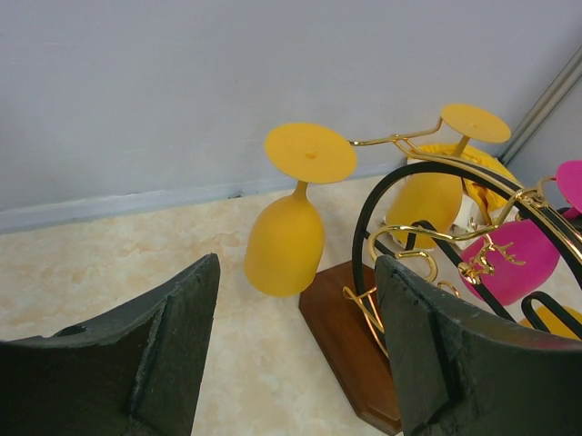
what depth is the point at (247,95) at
~48.9 centimeters.
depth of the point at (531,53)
~62.5 centimeters.
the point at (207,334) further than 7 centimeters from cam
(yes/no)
Yes.
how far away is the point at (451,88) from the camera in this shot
~62.4 centimeters.
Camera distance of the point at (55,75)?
~38.2 centimeters.
